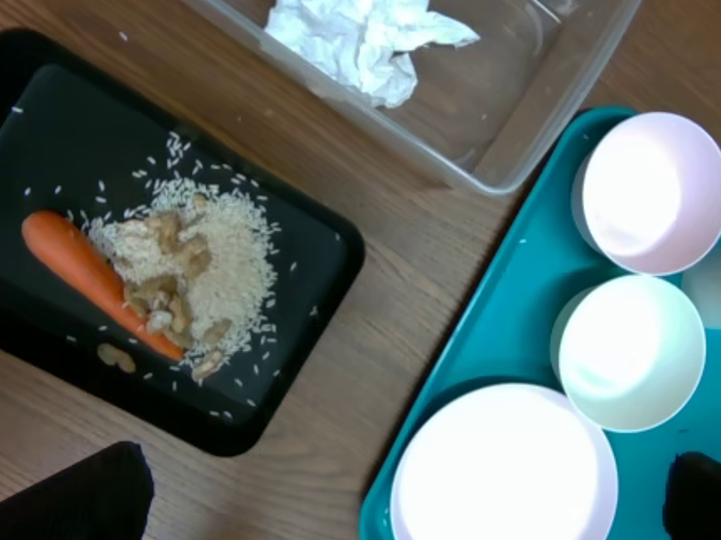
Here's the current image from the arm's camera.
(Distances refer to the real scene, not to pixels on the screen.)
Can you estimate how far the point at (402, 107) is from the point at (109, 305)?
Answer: About 0.252 m.
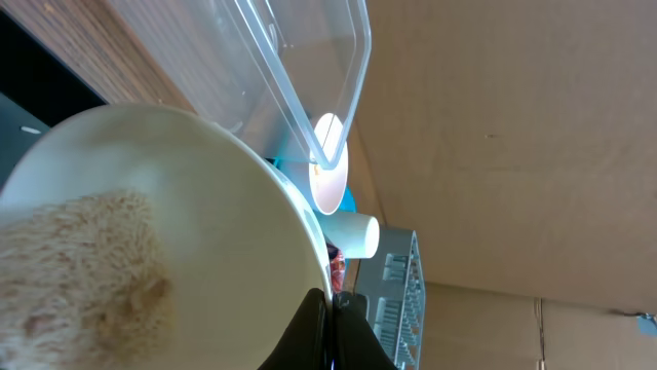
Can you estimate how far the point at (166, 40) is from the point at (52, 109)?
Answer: About 0.101 m.
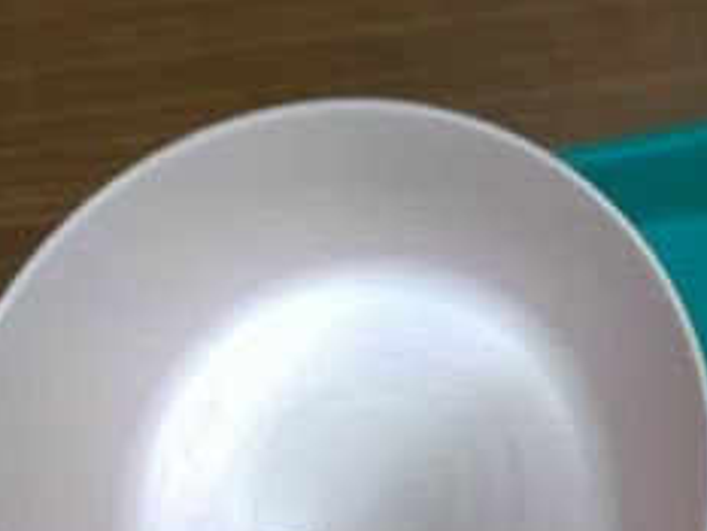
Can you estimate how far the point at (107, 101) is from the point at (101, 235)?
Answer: About 0.083 m.
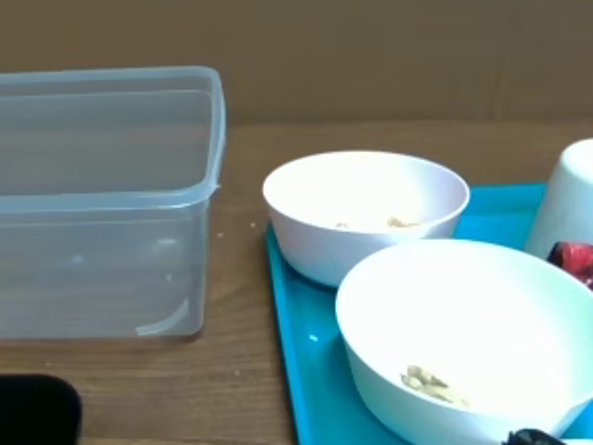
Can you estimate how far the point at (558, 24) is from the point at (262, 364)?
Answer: About 0.403 m.
